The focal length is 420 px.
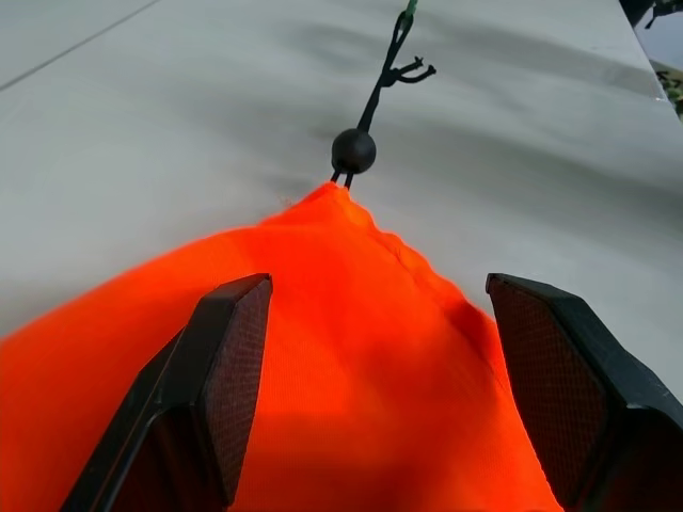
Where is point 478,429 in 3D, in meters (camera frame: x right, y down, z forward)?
(0.030, 0.038, 0.093)

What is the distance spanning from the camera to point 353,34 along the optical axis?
0.280 metres

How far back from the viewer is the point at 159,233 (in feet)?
0.463

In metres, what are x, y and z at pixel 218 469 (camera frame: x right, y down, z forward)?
(-0.019, 0.033, 0.064)

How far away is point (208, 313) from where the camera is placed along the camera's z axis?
75 mm

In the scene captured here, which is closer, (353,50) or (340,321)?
(340,321)

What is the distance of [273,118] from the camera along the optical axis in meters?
0.203

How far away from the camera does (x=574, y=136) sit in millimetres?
251

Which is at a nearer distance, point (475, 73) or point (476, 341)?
point (476, 341)

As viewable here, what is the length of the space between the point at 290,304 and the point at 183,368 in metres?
0.049

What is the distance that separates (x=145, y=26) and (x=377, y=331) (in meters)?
0.238

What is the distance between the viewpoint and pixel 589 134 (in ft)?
0.841

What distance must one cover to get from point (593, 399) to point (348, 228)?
0.260 feet

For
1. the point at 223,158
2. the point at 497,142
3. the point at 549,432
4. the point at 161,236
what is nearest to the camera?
the point at 549,432

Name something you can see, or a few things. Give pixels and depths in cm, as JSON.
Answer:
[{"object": "bright orange pouch", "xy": [320, 352], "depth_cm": 10.3}]

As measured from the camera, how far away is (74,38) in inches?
8.64

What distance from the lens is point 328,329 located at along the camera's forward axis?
0.108 m

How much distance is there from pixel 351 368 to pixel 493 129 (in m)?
0.188
